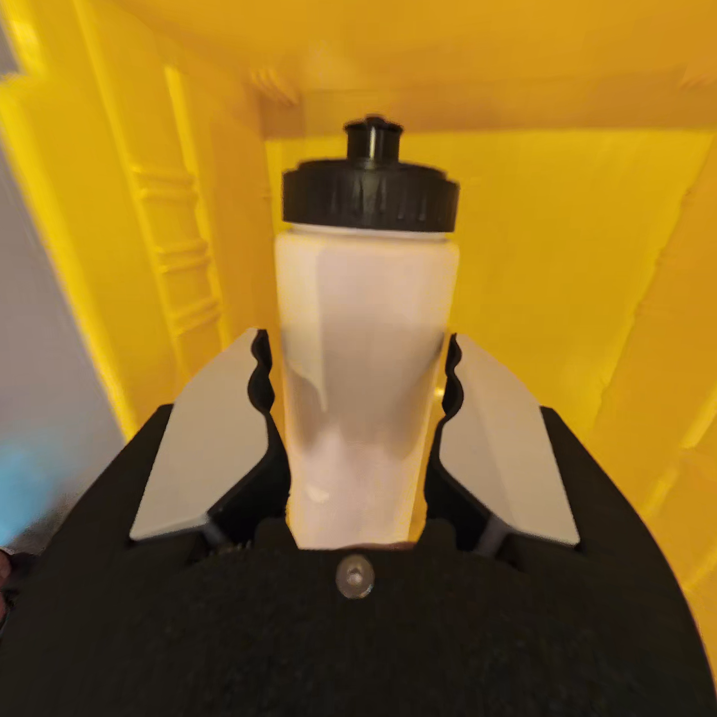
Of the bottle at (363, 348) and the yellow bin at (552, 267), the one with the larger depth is the yellow bin.
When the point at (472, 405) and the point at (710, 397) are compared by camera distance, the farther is the point at (710, 397).
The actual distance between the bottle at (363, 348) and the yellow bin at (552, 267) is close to 11cm.
